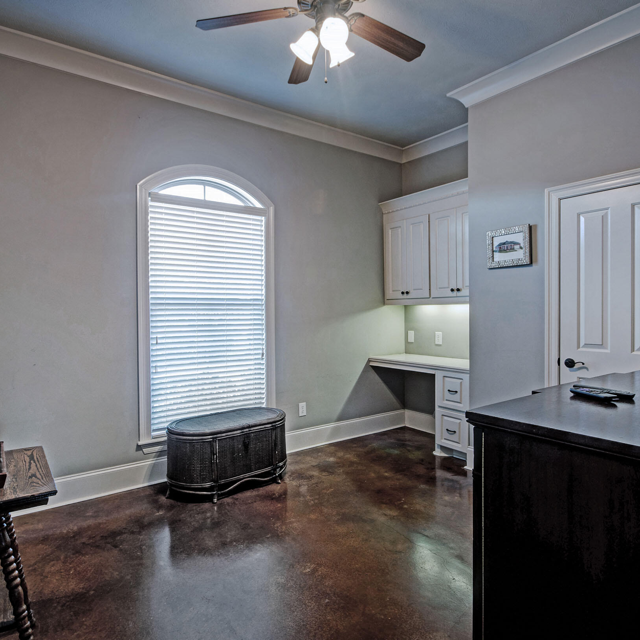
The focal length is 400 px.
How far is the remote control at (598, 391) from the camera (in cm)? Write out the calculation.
Edge pixels: (569, 388), (633, 398)
Actual size across the view ~ 23.4 cm
Apparent size = sqrt((633 - 569)**2 + (398 - 388)**2) = 65 px
Distance from the camera = focal length * actual size / apparent size = 400 * 23.4 / 65 = 144.0 cm
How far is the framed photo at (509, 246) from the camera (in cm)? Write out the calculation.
Edge pixels: (486, 246), (530, 246)
Actual size across the view ~ 32.0 cm
Apparent size = 530 - 486 = 44 px
Distance from the camera = focal length * actual size / apparent size = 400 * 32.0 / 44 = 290.9 cm
